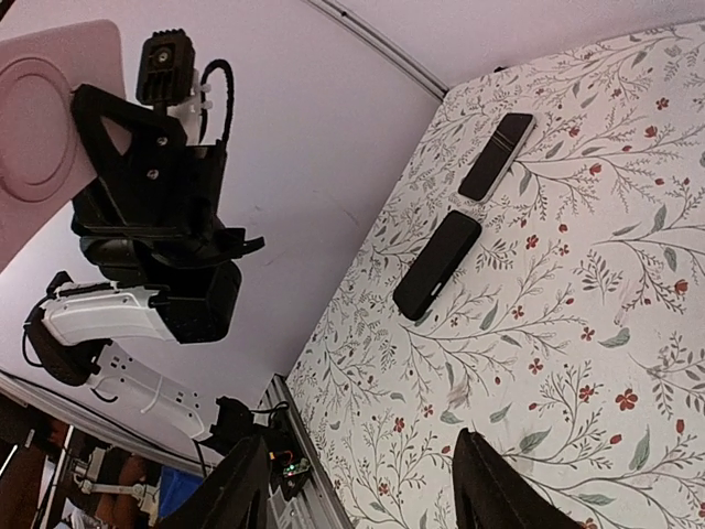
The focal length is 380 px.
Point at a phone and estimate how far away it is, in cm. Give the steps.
Location: (448, 245)
Opposite edges: (402, 311), (469, 217)
Span in pixels = sqrt((469 - 402)^2 + (311 - 217)^2) = 115 px
Real span ≈ 15.0 cm
Depth = focal length * real span / span in pixels = 380 * 15.0 / 115 = 49.6 cm
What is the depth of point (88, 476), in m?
0.68
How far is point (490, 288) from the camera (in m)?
0.39
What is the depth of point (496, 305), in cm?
36.9
